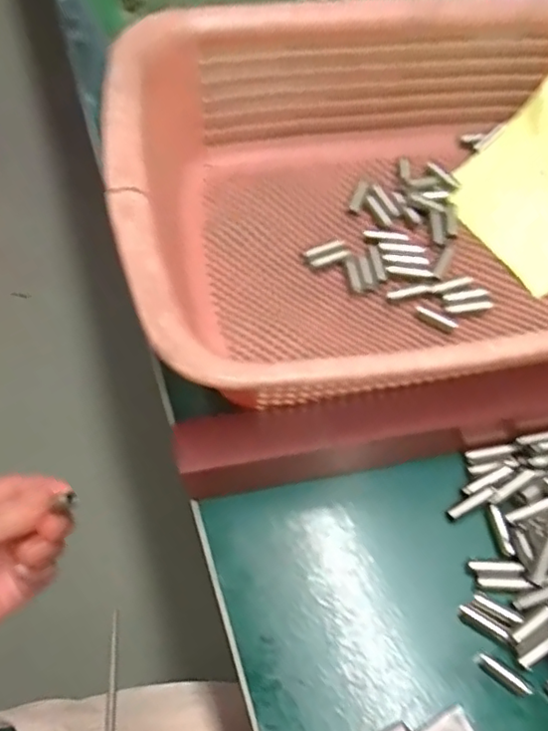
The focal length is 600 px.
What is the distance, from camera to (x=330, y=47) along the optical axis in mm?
373

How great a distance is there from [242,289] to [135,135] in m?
0.090

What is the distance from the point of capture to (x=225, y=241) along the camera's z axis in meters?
0.369

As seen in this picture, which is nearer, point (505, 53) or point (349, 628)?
point (349, 628)

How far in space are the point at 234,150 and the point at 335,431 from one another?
0.202 metres

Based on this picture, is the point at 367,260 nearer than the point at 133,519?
Yes

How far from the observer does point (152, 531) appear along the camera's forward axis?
1430mm

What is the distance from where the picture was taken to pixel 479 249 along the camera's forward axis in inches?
14.51

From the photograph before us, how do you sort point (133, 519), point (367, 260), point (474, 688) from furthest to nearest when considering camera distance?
point (133, 519), point (367, 260), point (474, 688)

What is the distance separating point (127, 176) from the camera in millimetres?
288

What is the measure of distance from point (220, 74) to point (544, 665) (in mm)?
344

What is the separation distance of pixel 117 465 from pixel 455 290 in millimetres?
1253

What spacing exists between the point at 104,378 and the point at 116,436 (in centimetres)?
13.9

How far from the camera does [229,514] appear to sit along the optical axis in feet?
0.962

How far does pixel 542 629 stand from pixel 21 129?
1.700 m

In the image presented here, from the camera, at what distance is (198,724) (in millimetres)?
409

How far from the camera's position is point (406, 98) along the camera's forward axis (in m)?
0.394

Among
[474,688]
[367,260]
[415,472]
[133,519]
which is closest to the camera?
[474,688]

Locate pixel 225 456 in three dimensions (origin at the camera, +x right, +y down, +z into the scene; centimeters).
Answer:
(-2.1, 4.3, 26.7)

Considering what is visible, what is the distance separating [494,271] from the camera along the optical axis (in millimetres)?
359

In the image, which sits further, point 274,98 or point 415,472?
point 274,98

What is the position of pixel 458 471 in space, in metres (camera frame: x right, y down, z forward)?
(0.095, 0.056, 0.298)

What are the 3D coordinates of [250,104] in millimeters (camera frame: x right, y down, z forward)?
(-12, -142, 381)
